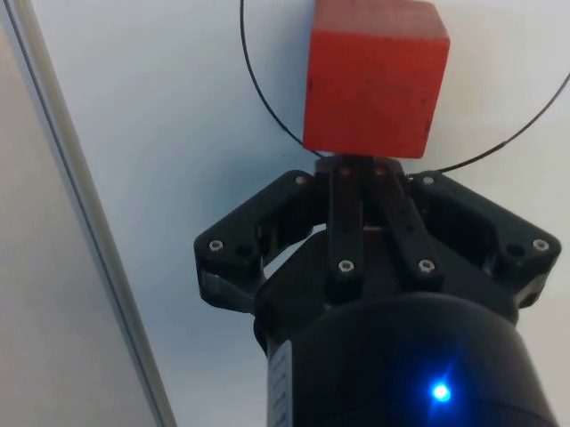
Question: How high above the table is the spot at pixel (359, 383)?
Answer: 6.9 inches

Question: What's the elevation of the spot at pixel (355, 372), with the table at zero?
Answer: 6.8 inches

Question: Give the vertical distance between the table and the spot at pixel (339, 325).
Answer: 6.2 inches

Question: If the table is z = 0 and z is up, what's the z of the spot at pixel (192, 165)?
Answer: 0.0 inches

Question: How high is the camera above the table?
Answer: 9.3 inches

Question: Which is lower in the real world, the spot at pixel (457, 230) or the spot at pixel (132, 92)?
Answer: the spot at pixel (132, 92)

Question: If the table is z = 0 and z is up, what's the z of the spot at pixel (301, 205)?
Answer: 3.5 inches

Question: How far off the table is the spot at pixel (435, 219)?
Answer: 3.4 inches

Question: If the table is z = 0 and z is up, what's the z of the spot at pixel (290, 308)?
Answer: 5.8 inches

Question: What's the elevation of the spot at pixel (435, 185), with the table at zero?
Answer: 3.2 inches

